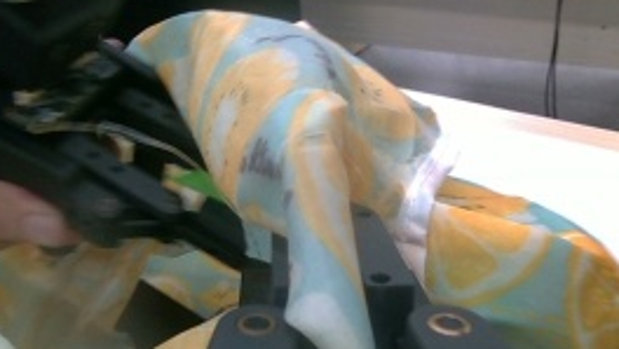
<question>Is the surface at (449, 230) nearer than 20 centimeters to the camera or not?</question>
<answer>yes</answer>
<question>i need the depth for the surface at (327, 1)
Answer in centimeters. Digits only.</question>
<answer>179.1</answer>
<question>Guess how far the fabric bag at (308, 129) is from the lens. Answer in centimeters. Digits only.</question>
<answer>9.0</answer>
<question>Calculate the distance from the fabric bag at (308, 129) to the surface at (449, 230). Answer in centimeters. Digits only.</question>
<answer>6.1</answer>
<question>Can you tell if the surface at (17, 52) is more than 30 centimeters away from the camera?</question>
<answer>no</answer>
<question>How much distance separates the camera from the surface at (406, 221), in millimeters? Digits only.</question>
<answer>137</answer>
